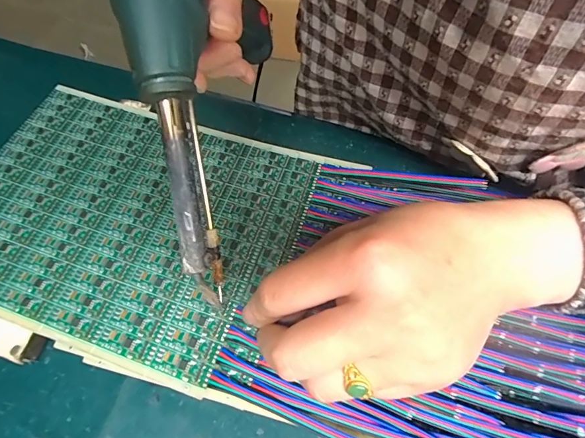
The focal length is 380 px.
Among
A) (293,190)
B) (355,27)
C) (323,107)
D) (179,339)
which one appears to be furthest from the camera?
(323,107)

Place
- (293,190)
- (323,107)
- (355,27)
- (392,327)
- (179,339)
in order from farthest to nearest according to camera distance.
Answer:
(323,107) > (293,190) > (355,27) > (179,339) > (392,327)

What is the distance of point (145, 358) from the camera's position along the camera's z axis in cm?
19.4

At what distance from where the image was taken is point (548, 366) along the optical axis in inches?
7.91

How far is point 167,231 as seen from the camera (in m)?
0.23

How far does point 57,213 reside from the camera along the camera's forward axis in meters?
0.23

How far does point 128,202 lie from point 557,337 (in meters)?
0.26

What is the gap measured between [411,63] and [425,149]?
0.08 meters

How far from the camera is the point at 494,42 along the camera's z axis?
0.555 feet

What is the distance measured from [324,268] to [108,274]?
138 millimetres

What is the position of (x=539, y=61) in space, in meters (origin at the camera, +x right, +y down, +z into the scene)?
(0.099, -0.064, 0.164)

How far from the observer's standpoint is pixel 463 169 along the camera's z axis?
267 millimetres

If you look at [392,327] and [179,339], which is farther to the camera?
[179,339]

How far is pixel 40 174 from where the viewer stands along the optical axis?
24.1 cm

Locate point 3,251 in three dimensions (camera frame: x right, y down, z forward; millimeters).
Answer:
(-175, 19, 214)

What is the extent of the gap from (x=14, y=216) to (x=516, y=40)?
0.28 m

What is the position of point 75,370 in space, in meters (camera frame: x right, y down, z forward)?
(-0.128, 0.089, 0.212)

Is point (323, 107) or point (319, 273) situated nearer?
point (319, 273)

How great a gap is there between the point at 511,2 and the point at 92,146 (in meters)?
0.25

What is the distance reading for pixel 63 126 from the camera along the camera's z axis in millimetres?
263

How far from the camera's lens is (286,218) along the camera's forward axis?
9.56 inches

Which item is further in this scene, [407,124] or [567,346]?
[407,124]

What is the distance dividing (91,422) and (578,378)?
0.829 feet
